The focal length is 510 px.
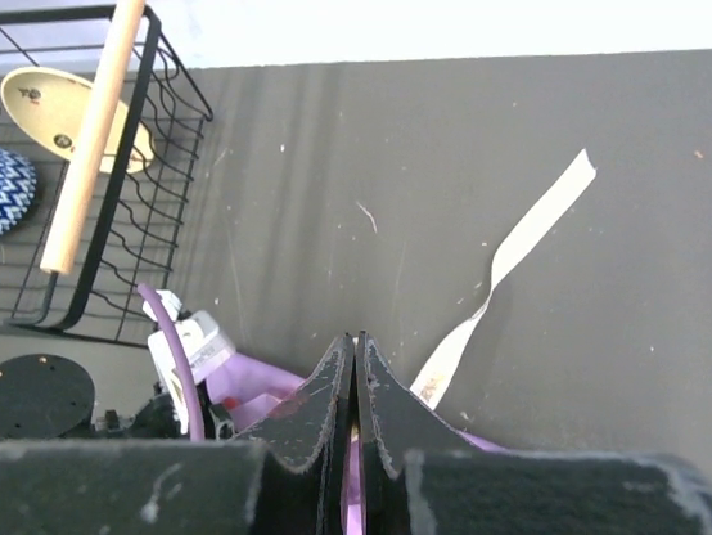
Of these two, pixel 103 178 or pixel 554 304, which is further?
pixel 103 178

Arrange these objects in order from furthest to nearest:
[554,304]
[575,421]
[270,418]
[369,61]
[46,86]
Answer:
1. [369,61]
2. [46,86]
3. [554,304]
4. [575,421]
5. [270,418]

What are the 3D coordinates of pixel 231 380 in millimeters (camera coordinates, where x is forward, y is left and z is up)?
(454, 112, -101)

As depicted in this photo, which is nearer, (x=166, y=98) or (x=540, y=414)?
(x=540, y=414)

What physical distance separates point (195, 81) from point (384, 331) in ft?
1.319

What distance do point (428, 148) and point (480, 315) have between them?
0.625 feet

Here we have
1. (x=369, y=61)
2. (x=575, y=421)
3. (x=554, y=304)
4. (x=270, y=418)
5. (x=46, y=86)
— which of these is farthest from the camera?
(x=369, y=61)

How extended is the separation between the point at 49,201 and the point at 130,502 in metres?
0.671

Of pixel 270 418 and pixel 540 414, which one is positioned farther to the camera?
pixel 540 414

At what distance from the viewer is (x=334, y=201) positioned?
0.537m

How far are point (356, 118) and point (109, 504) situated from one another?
1.864ft

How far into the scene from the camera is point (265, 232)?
541 millimetres

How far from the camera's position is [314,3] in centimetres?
56.9

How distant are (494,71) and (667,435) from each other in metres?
0.402

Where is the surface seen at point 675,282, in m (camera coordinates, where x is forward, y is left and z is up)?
(0.443, -0.288, -0.013)

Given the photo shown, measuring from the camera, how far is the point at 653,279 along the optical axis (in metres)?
0.448

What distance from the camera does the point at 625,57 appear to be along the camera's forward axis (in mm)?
533

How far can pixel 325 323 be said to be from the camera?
1.616 feet

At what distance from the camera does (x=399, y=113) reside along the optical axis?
562 mm

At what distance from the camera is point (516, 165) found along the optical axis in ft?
1.682

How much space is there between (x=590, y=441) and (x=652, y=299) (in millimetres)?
140

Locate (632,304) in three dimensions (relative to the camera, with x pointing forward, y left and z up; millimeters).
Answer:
(444, -249, -33)

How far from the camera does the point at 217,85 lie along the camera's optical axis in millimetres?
626
